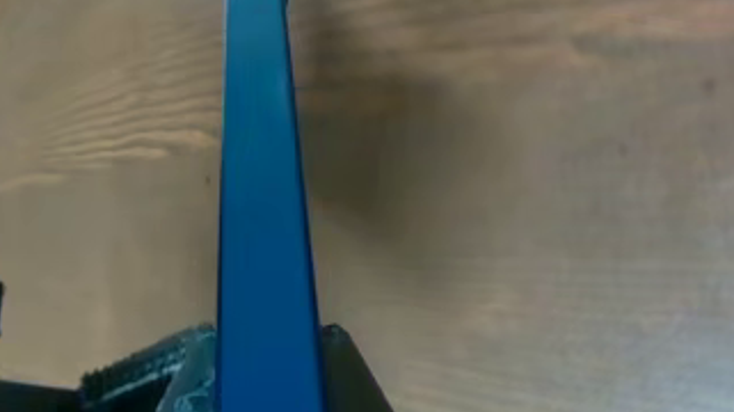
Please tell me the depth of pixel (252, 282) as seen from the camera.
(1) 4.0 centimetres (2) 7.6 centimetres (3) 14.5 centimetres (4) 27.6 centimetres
(2) 7.6 centimetres
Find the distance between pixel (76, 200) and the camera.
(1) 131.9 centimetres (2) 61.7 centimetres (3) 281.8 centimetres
(2) 61.7 centimetres
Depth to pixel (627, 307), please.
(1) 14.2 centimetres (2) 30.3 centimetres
(2) 30.3 centimetres
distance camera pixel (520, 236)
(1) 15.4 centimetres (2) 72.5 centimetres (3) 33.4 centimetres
(3) 33.4 centimetres
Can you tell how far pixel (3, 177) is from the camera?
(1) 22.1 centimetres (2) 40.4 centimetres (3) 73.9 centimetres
(3) 73.9 centimetres
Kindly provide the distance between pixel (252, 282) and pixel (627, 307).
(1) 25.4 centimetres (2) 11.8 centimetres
(1) 25.4 centimetres
